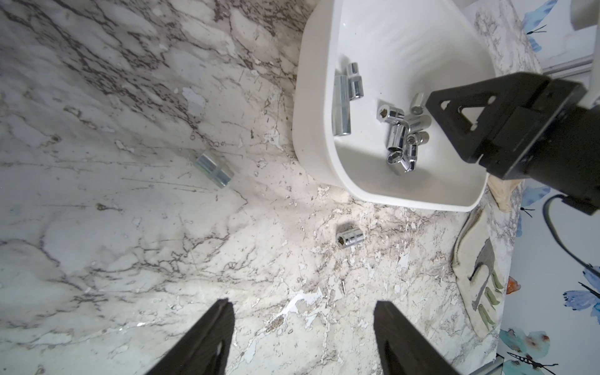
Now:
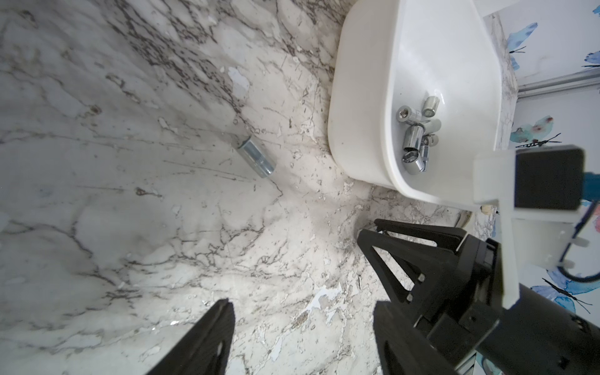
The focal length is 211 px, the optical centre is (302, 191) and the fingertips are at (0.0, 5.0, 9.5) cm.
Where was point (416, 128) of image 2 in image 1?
[399, 127]
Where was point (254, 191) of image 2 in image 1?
[216, 201]
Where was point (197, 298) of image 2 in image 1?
[162, 302]
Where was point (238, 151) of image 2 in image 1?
[194, 165]
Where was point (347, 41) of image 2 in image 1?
[304, 48]
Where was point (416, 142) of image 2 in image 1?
[400, 142]
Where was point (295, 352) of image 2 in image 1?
[272, 355]
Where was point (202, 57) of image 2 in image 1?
[155, 82]
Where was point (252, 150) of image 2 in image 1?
[206, 163]
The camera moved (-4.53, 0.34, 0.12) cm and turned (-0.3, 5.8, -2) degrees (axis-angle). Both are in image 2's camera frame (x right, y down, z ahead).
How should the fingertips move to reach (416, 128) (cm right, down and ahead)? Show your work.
Match in image 1: (399, 127)
Lens distortion: small
With the camera's turn undone = (399, 127) rotated by (0.3, -5.8, 2) degrees = (376, 131)
Parallax in x = 376 - 416 = -40 px
Pixels from centre = 376 - 302 = 74 px
Depth = (focal length * move right - pixels from centre * move ahead) / parallax = (211 * (-4.53) - 74 * 0.12) / (-40) = (-955.83 - 8.88) / (-40) = -964.71 / (-40) = 24.1 cm
Right of the camera: about 13.0 cm
Down from the camera: about -6.7 cm
From the fingertips = (right, down, depth) - fingertips = (13.0, -6.7, 24.1) - (0.0, 5.0, 9.5) = (13.0, -11.7, 14.6) cm
Between the fingers? no
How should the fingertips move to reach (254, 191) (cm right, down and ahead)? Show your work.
Match in image 1: (216, 201)
Lens distortion: small
With the camera's turn undone = (216, 201) rotated by (0.3, -5.8, 2) degrees = (190, 197)
Parallax in x = 190 - 254 = -64 px
Pixels from centre = 190 - 302 = -112 px
Depth = (focal length * move right - pixels from centre * move ahead) / parallax = (211 * (-4.53) - (-112) * 0.12) / (-64) = (-955.83 - (-13.44)) / (-64) = -942.39 / (-64) = 14.7 cm
Right of the camera = (x - centre x) * depth / focal length = (254 - 302) * 14.7 / 211 = -3.3 cm
Down from the camera = (y - centre y) * depth / focal length = (191 - 191) * 14.7 / 211 = 0.0 cm
From the fingertips = (right, down, depth) - fingertips = (-3.3, 0.0, 14.7) - (0.0, 5.0, 9.5) = (-3.3, -5.0, 5.2) cm
Between the fingers? no
